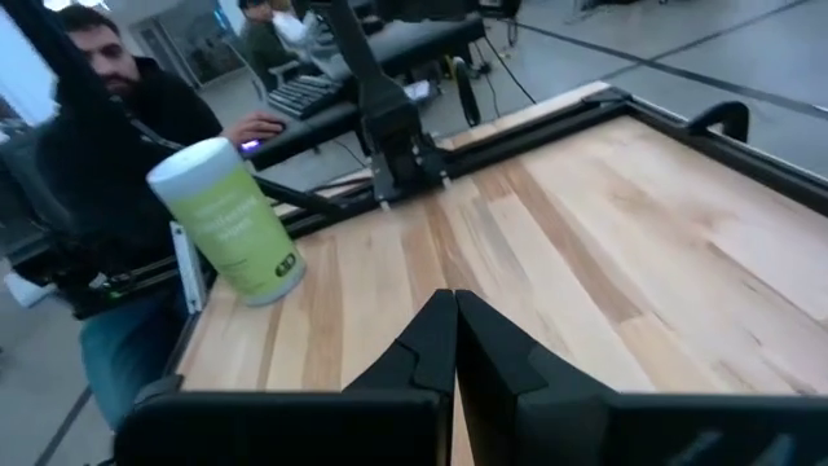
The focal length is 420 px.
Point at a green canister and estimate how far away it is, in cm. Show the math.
Location: (202, 183)
Edge pixels: (197, 245), (266, 199)
Apparent size = √((266 − 197)² + (245 − 199)²) = 83 px
Physical size ≈ 10.3 cm
Depth = focal length × physical size / apparent size = 420 × 10.3 / 83 = 52.1 cm
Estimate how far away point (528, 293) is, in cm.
44.2
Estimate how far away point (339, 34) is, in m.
0.605
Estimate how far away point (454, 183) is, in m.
0.687
